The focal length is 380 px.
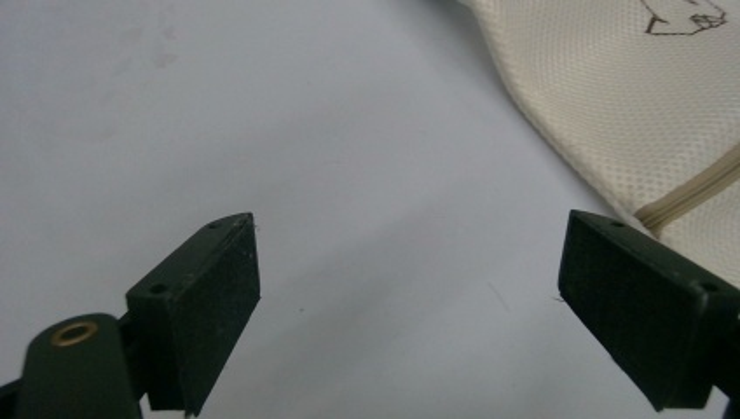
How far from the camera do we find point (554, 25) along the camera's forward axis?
219 millimetres

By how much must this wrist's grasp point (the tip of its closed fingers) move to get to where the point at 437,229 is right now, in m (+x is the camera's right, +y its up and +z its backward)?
(0.020, -0.003, -0.058)

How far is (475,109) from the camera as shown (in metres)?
0.205

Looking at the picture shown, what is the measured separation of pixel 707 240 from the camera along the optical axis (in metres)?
0.173

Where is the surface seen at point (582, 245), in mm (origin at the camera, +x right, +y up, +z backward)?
(50, -9, -87)

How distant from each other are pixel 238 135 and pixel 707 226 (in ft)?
0.753

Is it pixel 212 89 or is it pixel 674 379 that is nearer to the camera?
pixel 674 379

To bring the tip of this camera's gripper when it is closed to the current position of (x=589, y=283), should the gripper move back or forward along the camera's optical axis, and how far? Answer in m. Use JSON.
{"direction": "back", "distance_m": 0.027}

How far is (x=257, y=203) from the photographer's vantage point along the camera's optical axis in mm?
172

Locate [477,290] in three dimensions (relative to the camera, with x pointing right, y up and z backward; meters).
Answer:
(0.046, -0.034, -0.158)

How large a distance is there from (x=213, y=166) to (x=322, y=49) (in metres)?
0.096

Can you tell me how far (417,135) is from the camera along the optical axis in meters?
0.195

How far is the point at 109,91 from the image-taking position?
199 millimetres

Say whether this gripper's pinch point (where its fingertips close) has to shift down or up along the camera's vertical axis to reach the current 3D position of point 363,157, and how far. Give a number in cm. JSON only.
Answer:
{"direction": "up", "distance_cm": 3.2}

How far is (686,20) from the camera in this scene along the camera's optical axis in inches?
9.47

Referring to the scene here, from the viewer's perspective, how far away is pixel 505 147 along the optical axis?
19.4cm

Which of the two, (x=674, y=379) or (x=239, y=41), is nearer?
(x=674, y=379)

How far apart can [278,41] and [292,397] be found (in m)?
0.191

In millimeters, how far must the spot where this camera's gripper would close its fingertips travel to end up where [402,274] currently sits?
52

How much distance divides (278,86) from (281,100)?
1.0cm

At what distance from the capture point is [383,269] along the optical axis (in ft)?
0.528

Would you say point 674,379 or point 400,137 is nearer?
point 674,379

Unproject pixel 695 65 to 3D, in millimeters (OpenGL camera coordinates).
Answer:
(193, 85, -221)

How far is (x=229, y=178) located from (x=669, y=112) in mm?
232

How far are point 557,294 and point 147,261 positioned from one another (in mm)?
173
